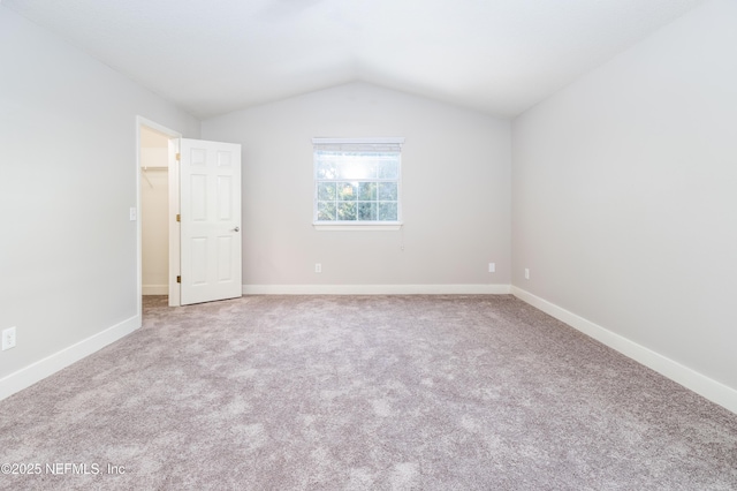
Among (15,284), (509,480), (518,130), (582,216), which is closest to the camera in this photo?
(509,480)

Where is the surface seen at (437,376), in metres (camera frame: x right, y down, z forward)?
(0.45, 0.85, 2.15)

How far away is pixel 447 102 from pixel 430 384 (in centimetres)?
377

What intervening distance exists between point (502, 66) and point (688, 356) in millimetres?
2738

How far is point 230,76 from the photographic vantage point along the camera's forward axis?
11.4 ft

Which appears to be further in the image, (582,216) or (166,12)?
(582,216)

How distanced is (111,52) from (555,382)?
403cm

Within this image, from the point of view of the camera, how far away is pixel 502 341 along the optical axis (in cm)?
277

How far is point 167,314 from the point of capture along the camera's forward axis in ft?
12.0

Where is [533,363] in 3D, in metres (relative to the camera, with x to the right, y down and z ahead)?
(1.17, 0.84, 2.34)

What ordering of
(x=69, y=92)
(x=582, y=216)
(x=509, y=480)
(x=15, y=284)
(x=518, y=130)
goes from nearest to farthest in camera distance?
(x=509, y=480), (x=15, y=284), (x=69, y=92), (x=582, y=216), (x=518, y=130)

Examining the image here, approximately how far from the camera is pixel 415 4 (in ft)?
8.37

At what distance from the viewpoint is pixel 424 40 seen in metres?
3.04

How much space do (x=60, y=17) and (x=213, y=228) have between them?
2.38m

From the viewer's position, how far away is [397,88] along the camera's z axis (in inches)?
174

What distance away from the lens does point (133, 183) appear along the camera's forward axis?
10.2 feet

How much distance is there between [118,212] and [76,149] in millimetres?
614

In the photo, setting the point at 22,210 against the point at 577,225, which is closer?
the point at 22,210

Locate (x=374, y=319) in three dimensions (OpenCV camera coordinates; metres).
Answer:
(0.07, 0.77, 3.41)

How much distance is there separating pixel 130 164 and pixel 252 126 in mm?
1847

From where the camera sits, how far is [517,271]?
441cm

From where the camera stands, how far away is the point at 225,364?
2.34m

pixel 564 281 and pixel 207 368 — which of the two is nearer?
pixel 207 368
